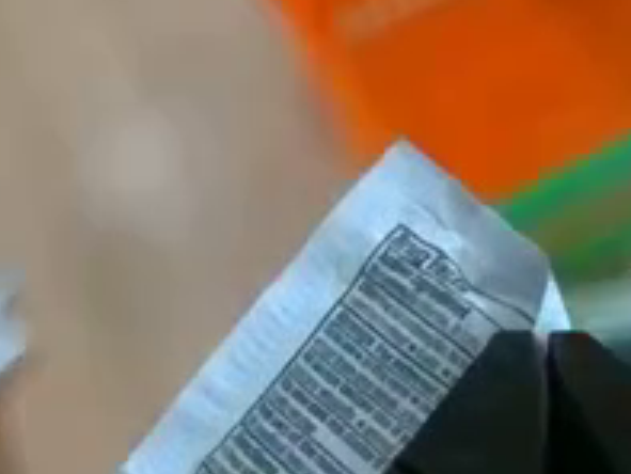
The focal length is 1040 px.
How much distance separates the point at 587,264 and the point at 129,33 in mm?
179

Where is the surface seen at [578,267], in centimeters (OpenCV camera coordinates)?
(5.8, 0.7, 22.4)

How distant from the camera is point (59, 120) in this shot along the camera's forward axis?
12.86 inches

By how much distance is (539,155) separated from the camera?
0.896ft

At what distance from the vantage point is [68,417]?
273mm

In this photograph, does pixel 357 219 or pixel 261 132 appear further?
pixel 261 132

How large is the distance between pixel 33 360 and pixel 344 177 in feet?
0.310

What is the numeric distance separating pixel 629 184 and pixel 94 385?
0.476ft

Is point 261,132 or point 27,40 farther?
point 27,40

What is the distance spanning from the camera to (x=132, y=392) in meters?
0.272

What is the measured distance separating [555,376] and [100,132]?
24.7 cm

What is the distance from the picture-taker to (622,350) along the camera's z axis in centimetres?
19.8

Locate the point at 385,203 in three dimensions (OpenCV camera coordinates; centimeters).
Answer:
(0.8, -0.4, 11.8)

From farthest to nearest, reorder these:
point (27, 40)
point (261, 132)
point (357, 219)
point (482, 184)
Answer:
point (27, 40)
point (261, 132)
point (482, 184)
point (357, 219)

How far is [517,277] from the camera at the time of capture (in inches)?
4.39

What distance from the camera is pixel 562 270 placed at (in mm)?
223

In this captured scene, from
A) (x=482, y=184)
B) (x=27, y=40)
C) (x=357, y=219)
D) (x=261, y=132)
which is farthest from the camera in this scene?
(x=27, y=40)

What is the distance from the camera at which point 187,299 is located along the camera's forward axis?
0.924 feet

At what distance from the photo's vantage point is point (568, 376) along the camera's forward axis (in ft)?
0.295

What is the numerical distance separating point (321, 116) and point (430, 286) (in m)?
0.194

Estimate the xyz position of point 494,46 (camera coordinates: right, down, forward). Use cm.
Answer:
(5.3, -5.6, 29.7)

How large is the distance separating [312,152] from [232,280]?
0.144ft

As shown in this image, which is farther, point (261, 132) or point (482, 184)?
point (261, 132)
